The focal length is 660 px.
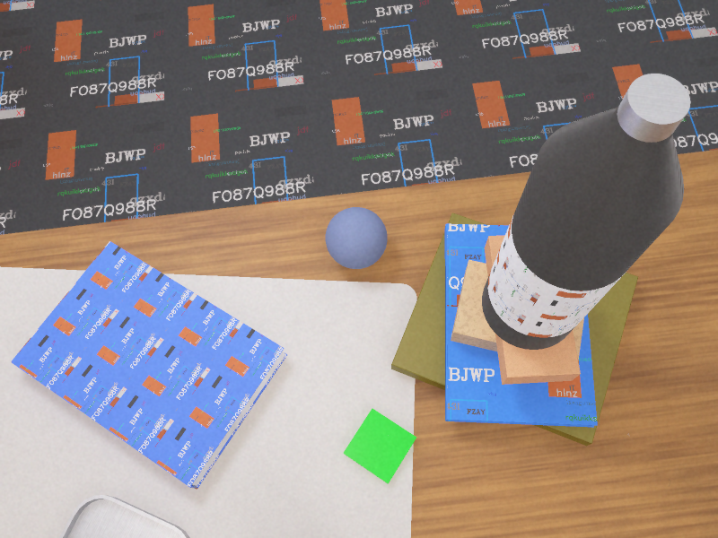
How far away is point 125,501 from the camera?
0.649 m

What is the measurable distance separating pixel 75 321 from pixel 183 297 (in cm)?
11.4

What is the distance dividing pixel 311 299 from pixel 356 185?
2.850 feet

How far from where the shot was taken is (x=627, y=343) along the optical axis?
69.2cm

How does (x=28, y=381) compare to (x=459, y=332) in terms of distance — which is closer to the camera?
(x=459, y=332)

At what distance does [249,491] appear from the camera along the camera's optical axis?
649mm

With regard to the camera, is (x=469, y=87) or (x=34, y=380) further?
(x=469, y=87)

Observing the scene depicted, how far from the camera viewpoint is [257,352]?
674mm

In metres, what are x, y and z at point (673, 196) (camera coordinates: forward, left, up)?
(0.374, -0.178, 0.041)

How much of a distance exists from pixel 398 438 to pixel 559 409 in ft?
0.521

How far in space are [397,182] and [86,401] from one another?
3.355 feet

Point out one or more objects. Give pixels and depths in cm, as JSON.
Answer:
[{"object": "book", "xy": [152, 362], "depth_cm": 67.4}, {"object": "bottle", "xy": [587, 214], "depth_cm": 37.4}, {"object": "ball", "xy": [356, 238], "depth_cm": 67.8}, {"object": "tile", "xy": [380, 446], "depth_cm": 65.4}]

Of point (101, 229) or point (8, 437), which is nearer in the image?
point (8, 437)

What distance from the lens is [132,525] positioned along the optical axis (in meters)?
0.639

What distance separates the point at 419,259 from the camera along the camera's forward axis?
2.415 feet

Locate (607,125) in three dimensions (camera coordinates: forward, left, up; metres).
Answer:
(0.351, -0.132, 0.077)

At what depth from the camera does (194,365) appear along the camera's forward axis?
671 millimetres

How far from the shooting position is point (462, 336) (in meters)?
0.643
